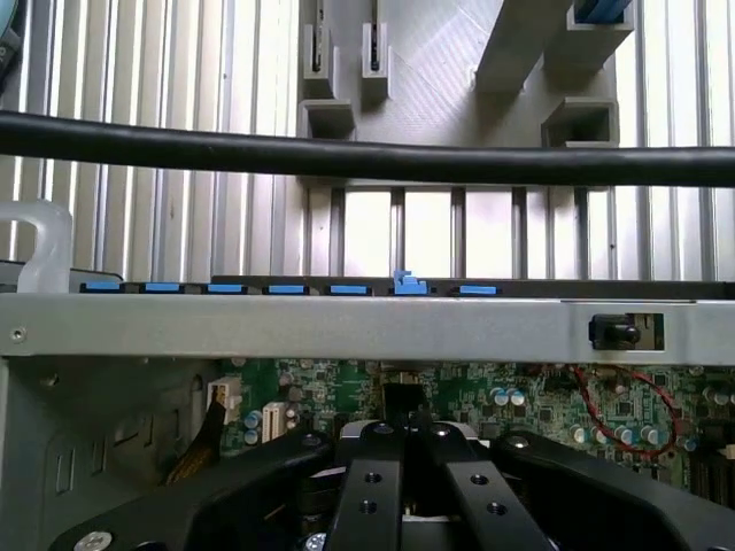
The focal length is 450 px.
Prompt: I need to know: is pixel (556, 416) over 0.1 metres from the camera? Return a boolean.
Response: true

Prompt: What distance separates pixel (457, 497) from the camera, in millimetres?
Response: 83 millimetres

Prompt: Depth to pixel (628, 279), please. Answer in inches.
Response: 11.3 inches

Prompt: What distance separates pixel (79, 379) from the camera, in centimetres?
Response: 15.7 centimetres

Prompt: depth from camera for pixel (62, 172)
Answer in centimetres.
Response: 30.4 centimetres

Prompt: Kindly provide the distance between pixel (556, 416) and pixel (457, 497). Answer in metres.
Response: 0.207 metres

